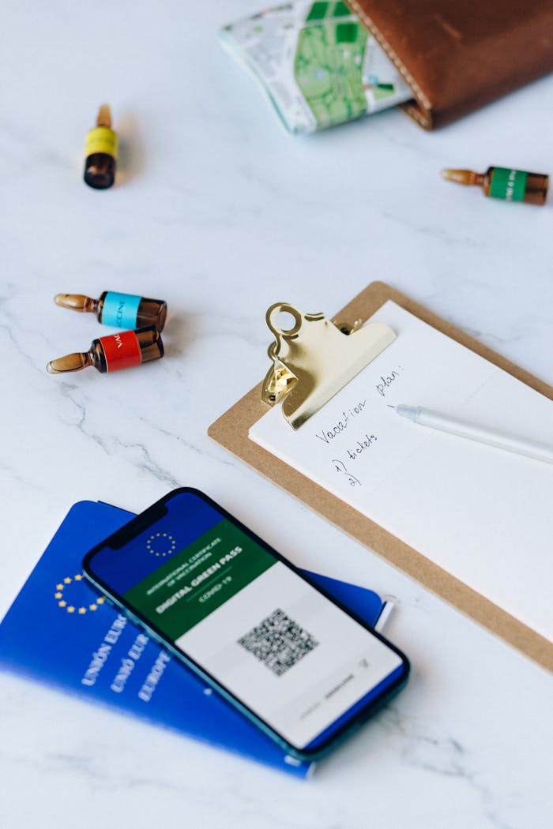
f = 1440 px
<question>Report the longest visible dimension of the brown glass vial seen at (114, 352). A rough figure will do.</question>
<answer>6 cm</answer>
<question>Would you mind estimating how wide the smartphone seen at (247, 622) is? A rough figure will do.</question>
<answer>6 cm</answer>
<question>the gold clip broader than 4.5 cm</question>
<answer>yep</answer>
